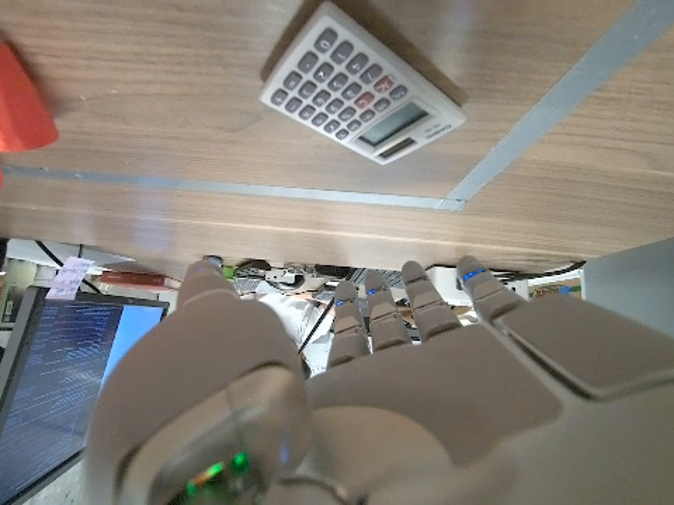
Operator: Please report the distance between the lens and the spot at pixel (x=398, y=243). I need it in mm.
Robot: 374 mm
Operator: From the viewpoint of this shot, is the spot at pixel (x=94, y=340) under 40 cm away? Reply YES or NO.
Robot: NO
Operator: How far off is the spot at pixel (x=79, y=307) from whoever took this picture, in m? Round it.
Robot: 0.60 m
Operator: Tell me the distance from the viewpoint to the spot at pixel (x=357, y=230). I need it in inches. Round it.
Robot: 14 in
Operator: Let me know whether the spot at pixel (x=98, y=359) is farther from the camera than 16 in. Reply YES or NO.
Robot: YES
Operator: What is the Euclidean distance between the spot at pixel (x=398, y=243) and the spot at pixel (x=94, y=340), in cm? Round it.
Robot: 71 cm
